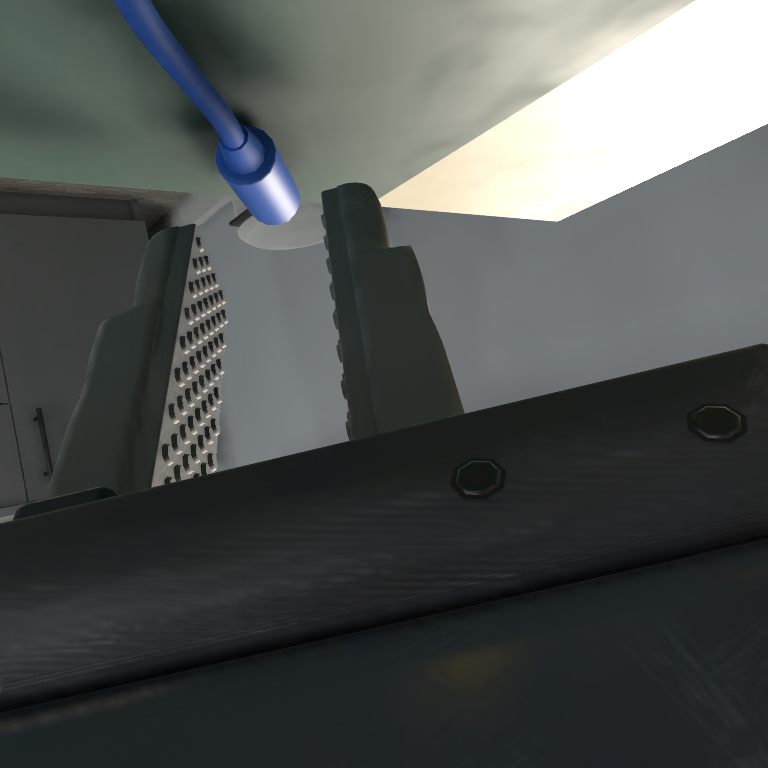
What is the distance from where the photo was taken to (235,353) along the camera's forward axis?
198.8 centimetres

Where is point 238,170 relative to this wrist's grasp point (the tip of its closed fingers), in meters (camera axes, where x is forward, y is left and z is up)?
(-0.012, 0.005, 0.013)

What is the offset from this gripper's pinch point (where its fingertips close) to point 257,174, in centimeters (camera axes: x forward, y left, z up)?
(-1.2, 0.1, 1.2)

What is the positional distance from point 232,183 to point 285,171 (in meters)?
0.013

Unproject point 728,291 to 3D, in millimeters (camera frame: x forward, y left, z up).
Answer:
(1037, -486, 130)

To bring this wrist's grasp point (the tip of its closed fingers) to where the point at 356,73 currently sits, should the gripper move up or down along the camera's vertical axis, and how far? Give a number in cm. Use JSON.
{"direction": "up", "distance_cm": 2.8}

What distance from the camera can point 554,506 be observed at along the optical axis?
59mm

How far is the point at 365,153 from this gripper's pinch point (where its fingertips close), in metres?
0.035

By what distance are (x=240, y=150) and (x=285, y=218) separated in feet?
0.104

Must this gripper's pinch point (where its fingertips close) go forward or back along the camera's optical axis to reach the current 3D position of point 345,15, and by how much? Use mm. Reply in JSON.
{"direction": "back", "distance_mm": 37}

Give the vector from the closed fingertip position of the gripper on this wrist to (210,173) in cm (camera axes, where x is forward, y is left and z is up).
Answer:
(0.8, 1.5, 1.8)

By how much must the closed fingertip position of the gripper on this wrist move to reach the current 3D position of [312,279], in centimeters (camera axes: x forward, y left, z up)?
(156.2, 14.4, 21.6)

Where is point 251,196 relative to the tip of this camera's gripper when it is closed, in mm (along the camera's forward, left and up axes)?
(-5, 4, 10)

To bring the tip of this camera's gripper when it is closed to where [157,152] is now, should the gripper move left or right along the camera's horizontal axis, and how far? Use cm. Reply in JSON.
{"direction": "left", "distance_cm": 2.2}

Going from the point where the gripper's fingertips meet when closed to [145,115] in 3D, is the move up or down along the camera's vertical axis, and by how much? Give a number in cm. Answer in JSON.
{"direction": "up", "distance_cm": 2.0}

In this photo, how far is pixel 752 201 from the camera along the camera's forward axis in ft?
3.286

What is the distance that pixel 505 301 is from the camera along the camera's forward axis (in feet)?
4.327

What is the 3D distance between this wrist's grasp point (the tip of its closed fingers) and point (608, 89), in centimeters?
9.7

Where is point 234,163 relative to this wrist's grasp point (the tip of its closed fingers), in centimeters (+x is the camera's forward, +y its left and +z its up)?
(-1.5, 0.5, 1.3)
